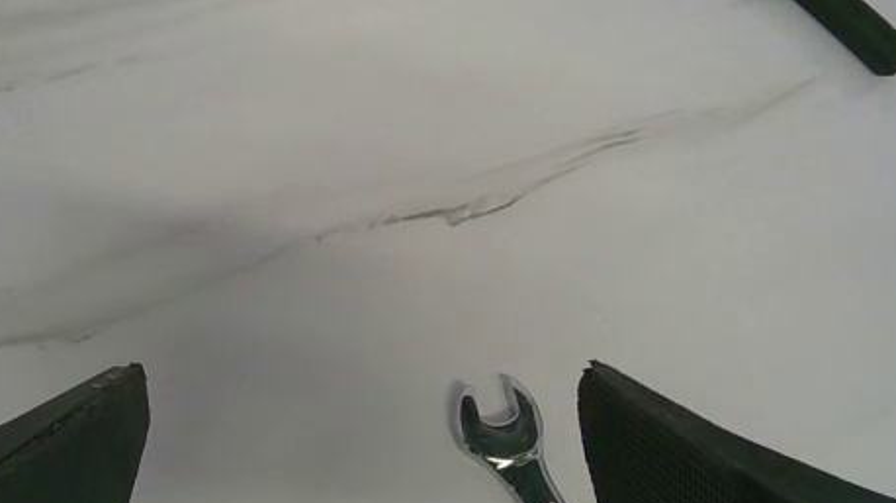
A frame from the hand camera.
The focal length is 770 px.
The along-axis distance from the fingertips to the wrench at (503,445) works out to 4 cm.
From the hand's current position, the wrench at (503,445) is to the right.
